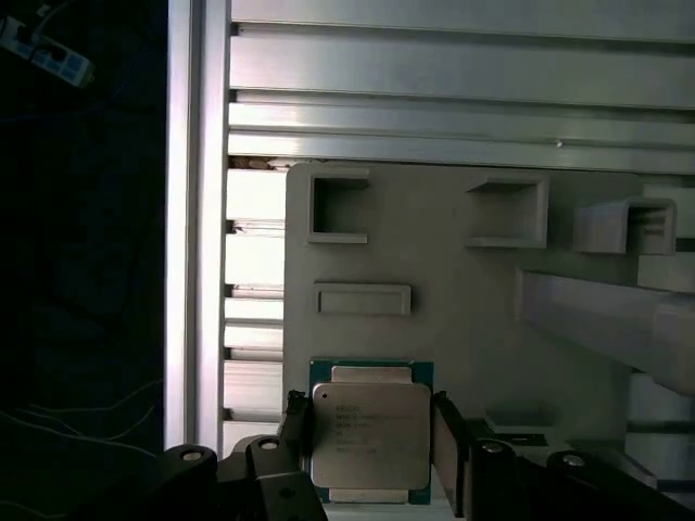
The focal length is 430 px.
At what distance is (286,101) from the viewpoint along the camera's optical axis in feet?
0.862

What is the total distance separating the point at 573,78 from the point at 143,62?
1.097 m

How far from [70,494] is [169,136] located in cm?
128.8

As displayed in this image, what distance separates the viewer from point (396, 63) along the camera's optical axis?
258 millimetres

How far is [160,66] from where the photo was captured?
1.058 metres

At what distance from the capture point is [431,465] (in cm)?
15.3

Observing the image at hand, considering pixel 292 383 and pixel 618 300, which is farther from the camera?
pixel 292 383

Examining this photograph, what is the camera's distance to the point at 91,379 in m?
1.115

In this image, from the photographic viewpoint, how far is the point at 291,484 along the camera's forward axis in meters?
0.094

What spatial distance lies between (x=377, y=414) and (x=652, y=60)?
0.271 meters

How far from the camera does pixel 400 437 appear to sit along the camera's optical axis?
0.152 meters

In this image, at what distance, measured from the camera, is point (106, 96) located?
1.060m

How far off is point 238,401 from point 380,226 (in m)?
0.141

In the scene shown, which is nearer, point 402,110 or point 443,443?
point 443,443

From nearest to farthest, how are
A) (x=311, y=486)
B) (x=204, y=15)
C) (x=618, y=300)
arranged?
(x=311, y=486)
(x=618, y=300)
(x=204, y=15)

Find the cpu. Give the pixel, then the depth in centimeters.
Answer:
(368,417), 15.2 centimeters

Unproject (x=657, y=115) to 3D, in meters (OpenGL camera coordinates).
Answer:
(0.193, 0.095, -0.263)

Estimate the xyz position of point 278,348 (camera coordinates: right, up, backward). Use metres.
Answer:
(-0.042, -0.051, -0.271)
